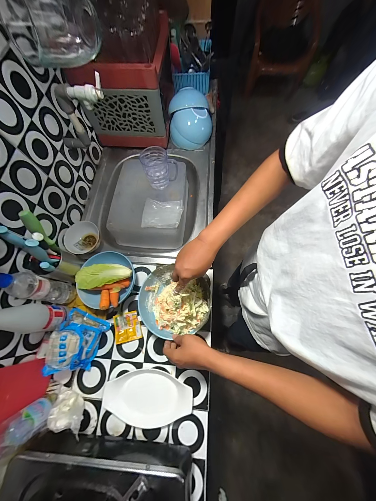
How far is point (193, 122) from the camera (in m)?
0.69
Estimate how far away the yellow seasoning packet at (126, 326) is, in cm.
56.3
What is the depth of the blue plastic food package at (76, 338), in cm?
51.3
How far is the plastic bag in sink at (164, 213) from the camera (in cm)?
63.6
